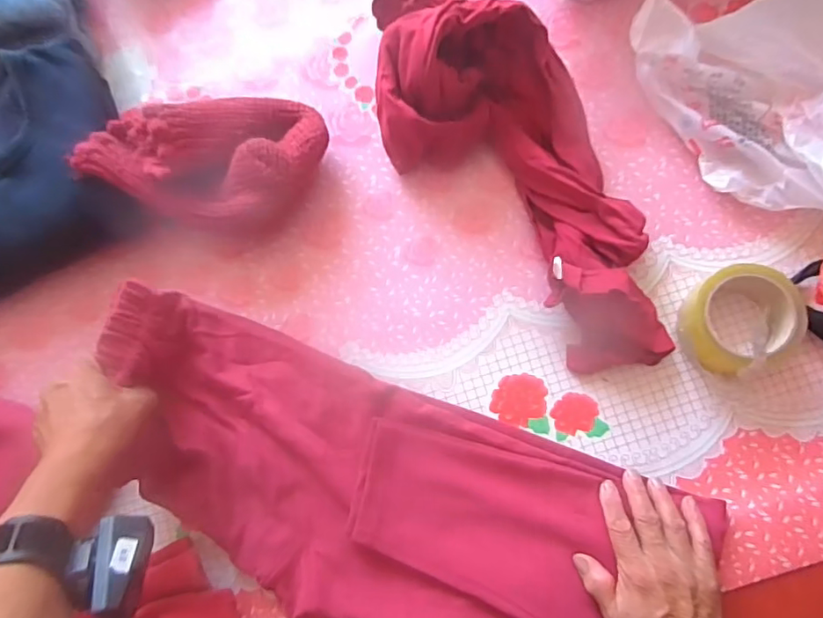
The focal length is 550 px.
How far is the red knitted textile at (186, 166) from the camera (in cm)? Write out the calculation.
Endpoints: (68, 161), (321, 160)
Physical size ≈ 26.0 cm
Apparent size = √((321 − 68)² + (161 − 160)²) = 253 px
Depth = focal length × physical size ÷ apparent size = 550 × 26.0 ÷ 253 = 56.5 cm
